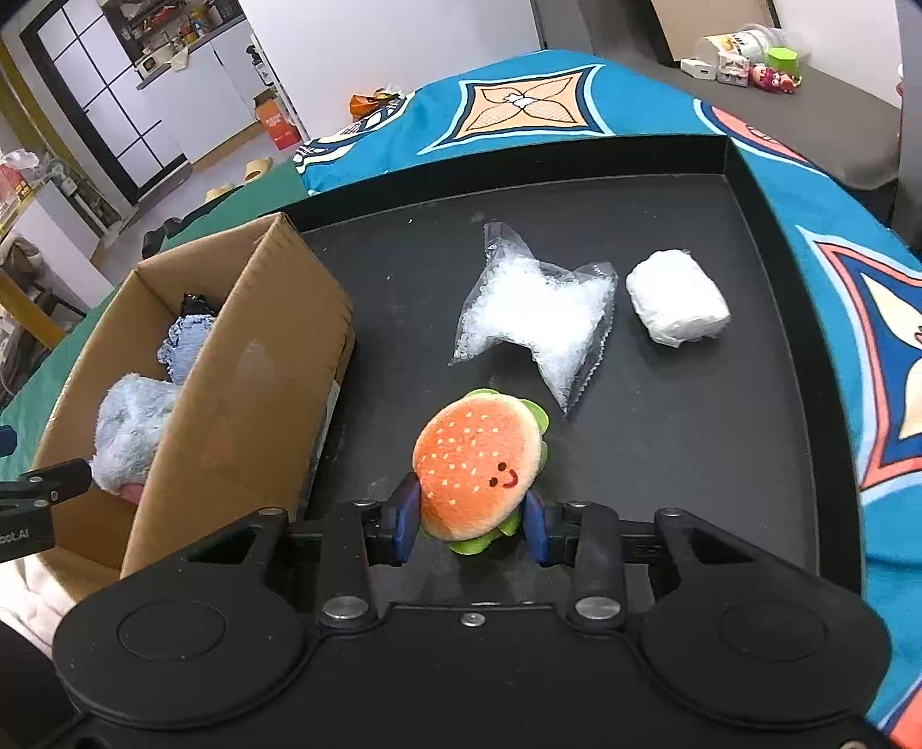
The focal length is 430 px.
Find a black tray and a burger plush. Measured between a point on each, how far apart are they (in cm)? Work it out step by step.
Black tray: pixel (728, 430), depth ≈ 16.4 cm
Burger plush: pixel (482, 451), depth ≈ 12.8 cm
Difference across the image ≈ 10.9 cm
Depth difference = 16.4 - 12.8 = 3.6 cm
Total distance = sqrt(difference across the image^2 + depth difference^2) = sqrt(10.9^2 + 3.6^2) = 11.5 cm
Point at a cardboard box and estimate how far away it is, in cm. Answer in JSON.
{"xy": [238, 446], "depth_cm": 14.7}
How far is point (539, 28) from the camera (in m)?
1.139
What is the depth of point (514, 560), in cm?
16.3
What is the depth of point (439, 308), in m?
0.248
